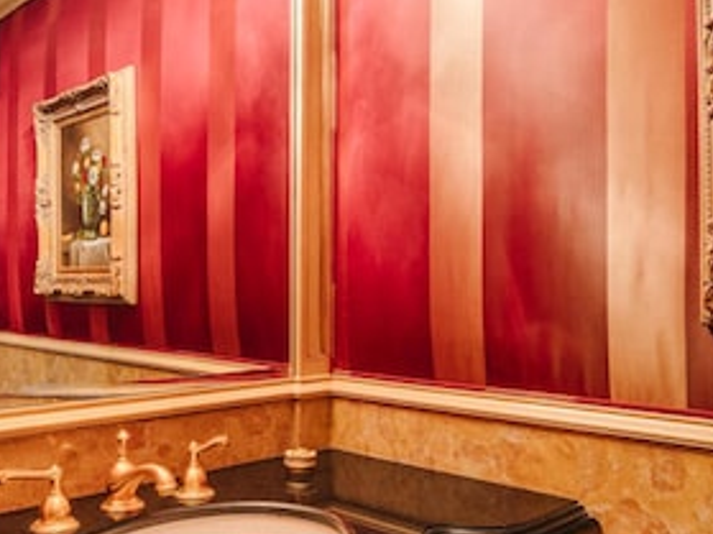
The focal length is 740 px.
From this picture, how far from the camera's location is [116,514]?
118 centimetres

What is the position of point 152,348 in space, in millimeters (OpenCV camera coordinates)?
(-418, 167, 1468)

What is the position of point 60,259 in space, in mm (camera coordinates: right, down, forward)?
(-556, -13, 1345)

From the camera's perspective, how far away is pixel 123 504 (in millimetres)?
1198

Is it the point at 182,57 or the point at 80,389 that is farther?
the point at 182,57

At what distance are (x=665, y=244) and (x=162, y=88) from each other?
1015 mm

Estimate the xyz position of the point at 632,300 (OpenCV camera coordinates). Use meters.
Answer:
(0.46, 0.06, 1.25)

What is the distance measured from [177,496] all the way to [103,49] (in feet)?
2.76

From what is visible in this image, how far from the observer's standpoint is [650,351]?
123 cm

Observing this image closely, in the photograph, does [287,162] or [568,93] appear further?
[287,162]

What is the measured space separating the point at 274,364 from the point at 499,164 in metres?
0.65

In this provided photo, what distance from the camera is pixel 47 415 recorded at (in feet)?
4.07

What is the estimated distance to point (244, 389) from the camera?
60.6 inches

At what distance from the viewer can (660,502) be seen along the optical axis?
1212 mm

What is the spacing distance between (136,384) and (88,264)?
25cm

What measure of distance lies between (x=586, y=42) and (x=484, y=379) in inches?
25.3

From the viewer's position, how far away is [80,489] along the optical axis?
1.27 metres

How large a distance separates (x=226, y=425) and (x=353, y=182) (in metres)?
0.61

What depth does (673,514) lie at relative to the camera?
120 centimetres

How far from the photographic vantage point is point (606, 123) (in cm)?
128

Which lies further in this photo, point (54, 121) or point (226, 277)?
point (226, 277)
